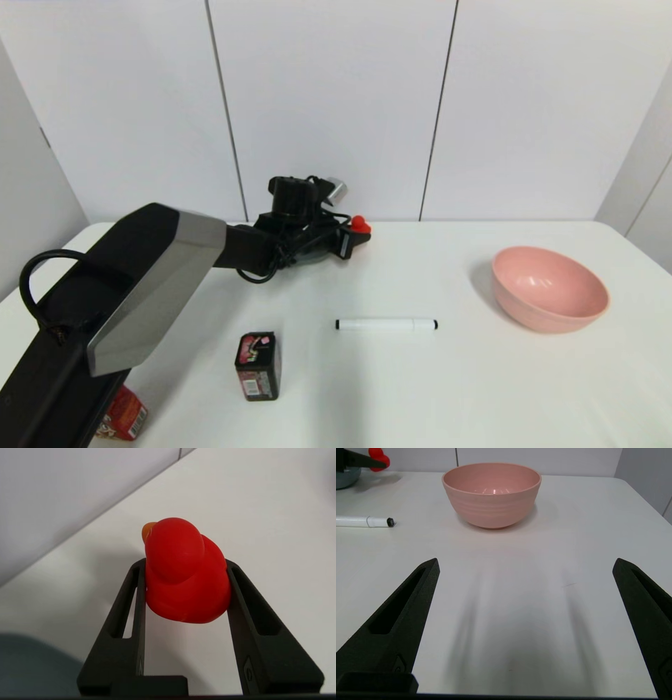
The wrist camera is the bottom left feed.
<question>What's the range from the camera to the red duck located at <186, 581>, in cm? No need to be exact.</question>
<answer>10 centimeters</answer>
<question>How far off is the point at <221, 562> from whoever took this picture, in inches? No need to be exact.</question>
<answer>4 inches</answer>
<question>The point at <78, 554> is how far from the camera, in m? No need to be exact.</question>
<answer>0.17 meters</answer>
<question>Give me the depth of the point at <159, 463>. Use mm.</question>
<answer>224 millimeters</answer>
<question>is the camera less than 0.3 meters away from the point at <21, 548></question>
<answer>yes</answer>
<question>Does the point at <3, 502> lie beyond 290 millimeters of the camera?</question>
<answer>no</answer>
